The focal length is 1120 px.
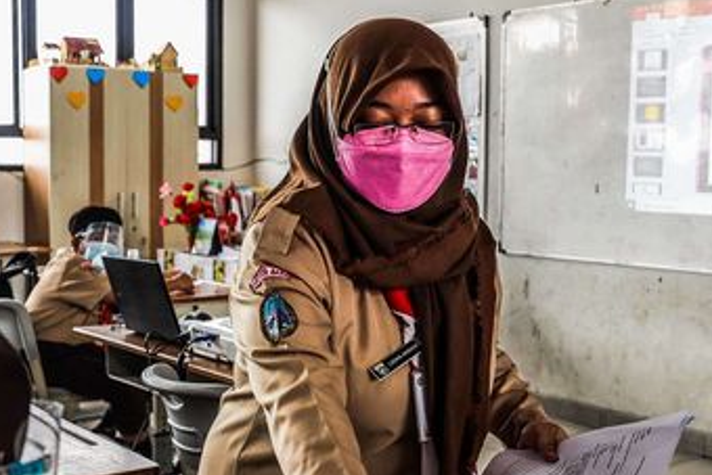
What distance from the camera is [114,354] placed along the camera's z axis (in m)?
3.88

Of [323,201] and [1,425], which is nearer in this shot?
[1,425]

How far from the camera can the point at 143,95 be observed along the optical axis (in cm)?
738

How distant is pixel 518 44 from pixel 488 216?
0.92 meters

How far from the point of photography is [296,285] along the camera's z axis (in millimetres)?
1398

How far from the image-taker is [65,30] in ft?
25.0

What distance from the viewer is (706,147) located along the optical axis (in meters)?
4.97

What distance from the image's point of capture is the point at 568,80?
221 inches

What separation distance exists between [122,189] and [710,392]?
400 centimetres

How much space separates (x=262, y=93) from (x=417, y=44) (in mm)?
6912

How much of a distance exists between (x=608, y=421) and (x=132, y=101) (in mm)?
3718

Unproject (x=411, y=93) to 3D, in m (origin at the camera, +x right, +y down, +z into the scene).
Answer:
(0.07, -0.19, 1.50)

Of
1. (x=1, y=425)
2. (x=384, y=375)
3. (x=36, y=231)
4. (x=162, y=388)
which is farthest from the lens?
(x=36, y=231)

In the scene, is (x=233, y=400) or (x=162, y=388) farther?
(x=162, y=388)

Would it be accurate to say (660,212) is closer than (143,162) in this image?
Yes

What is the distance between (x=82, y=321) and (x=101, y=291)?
0.46 ft

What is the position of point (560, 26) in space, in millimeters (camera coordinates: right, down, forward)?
(1015, -1048, 5675)

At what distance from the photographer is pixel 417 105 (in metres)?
1.50

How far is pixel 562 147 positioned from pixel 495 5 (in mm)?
943

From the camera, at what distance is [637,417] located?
5.26 metres

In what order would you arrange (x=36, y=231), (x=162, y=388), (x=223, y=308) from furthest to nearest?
(x=36, y=231)
(x=223, y=308)
(x=162, y=388)

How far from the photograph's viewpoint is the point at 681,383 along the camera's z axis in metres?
5.16

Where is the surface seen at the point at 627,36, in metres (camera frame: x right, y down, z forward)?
(1.26, -0.93, 5.32)
